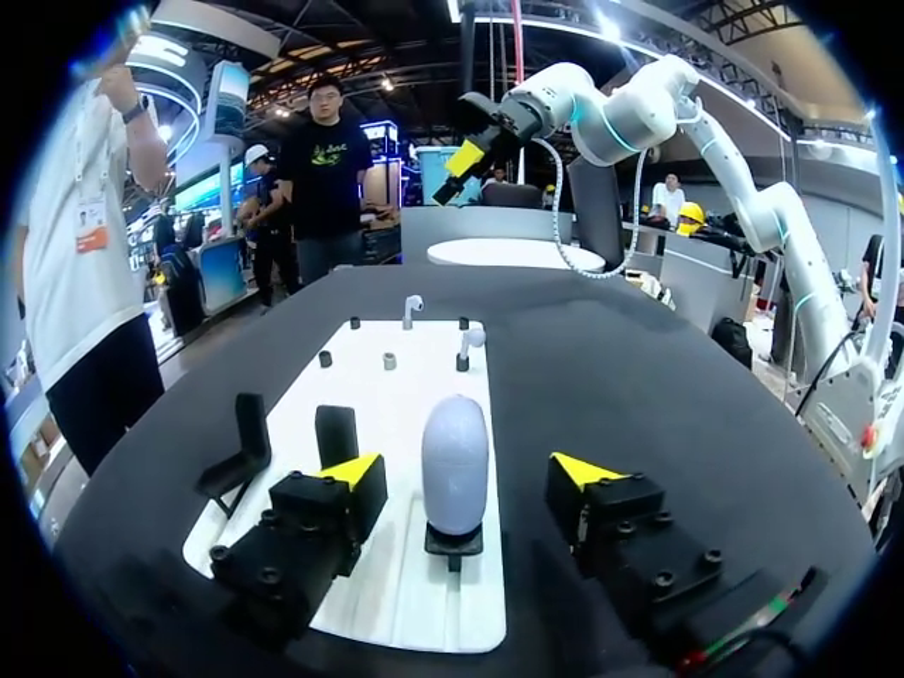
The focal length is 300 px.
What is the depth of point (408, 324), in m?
0.31
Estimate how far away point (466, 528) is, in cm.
8.8
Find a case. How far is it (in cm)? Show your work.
Pixel: (455, 454)
Endpoints: (421, 465), (488, 465)
Size in the image = 488 - 421 = 67 px
True size ≈ 2.2 cm
Distance from the camera = focal length * true size / size in the image = 300 * 2.2 / 67 = 9.9 cm
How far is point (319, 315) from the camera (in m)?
0.37
